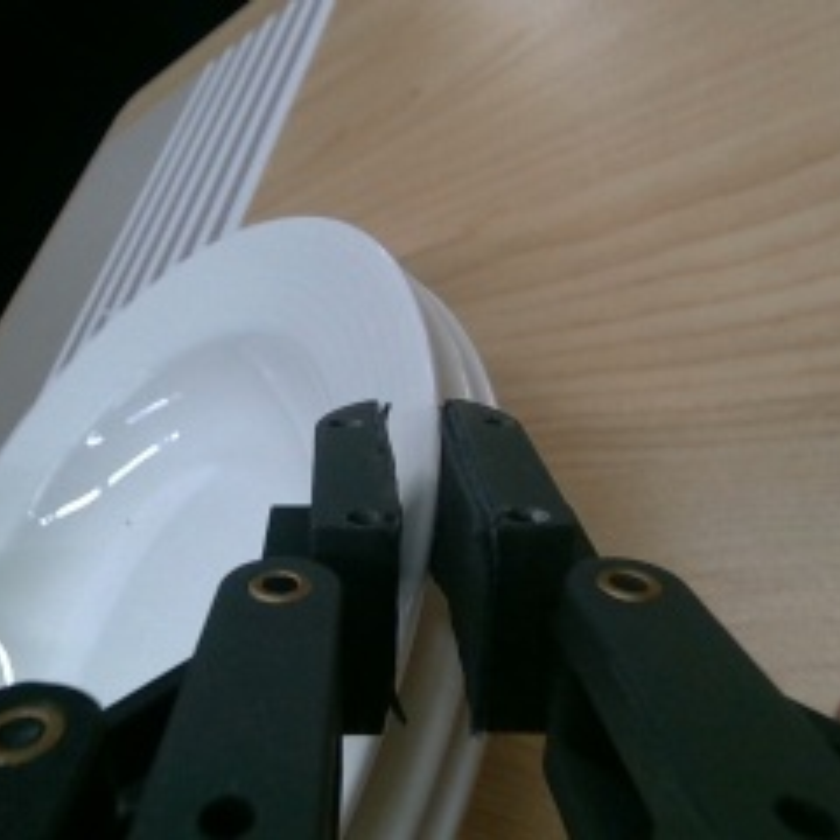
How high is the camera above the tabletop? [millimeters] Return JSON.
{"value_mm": 132}

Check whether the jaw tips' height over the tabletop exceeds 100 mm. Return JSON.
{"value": false}

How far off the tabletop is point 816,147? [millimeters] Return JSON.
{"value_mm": 0}

